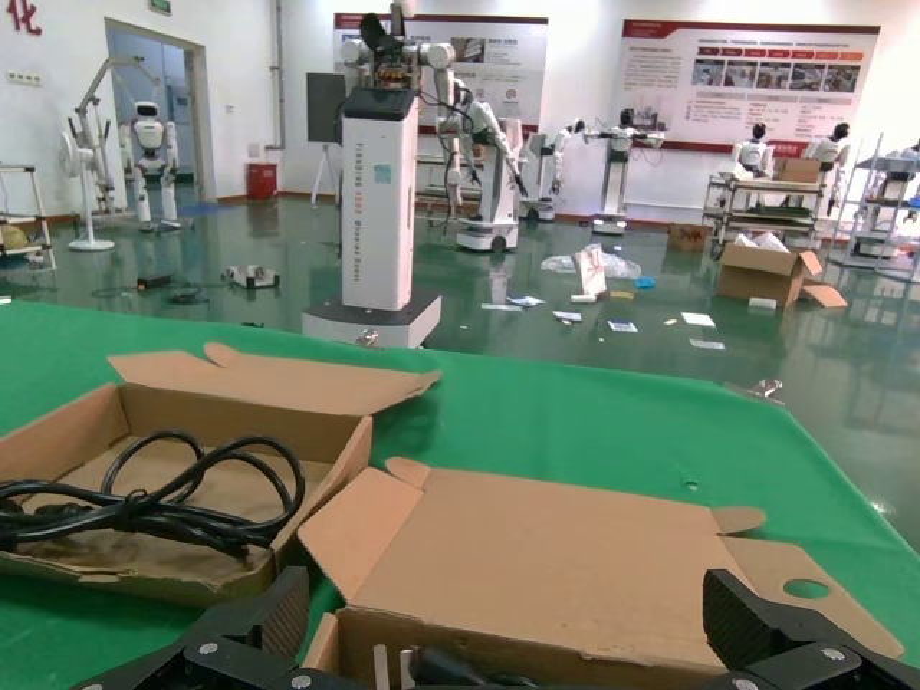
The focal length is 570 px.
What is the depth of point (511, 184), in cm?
543.5
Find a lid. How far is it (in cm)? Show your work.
Location: (295, 384)
Edge pixels: (108, 357), (413, 396)
Size in pixels = √((413 − 108)² + (396 − 357)²) = 307 px
Physical size ≈ 30.9 cm
Depth = focal length × physical size / size in pixels = 570 × 30.9 / 307 = 57.4 cm
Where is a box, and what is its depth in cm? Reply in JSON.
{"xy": [314, 406], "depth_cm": 52.4}
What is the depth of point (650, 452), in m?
0.573
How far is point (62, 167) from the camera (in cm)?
509.4
